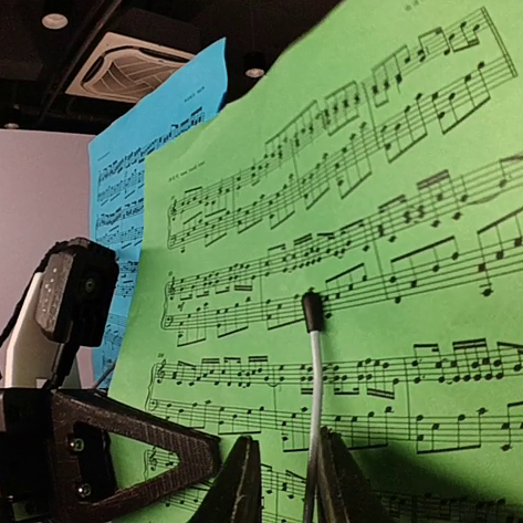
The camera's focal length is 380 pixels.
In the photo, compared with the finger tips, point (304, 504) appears lower.
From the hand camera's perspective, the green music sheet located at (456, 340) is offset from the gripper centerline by 1 inch up.
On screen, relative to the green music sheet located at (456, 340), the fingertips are lower.
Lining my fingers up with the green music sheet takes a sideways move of 2 inches right.
